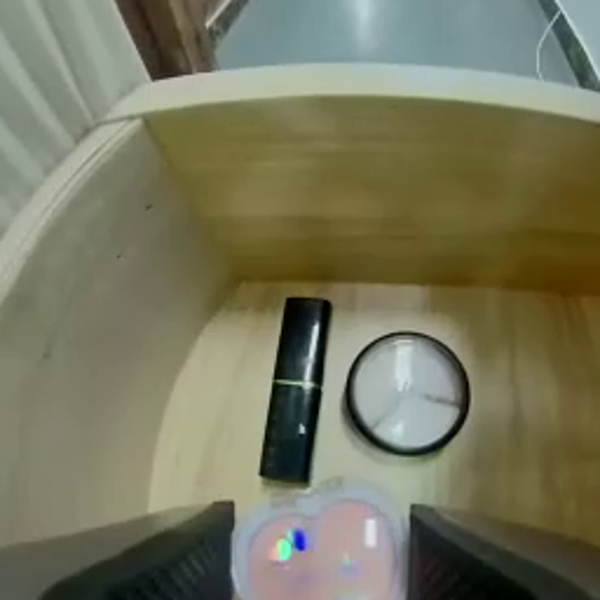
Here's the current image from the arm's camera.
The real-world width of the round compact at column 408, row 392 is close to 51 mm.
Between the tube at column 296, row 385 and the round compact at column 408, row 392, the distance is 47 mm.
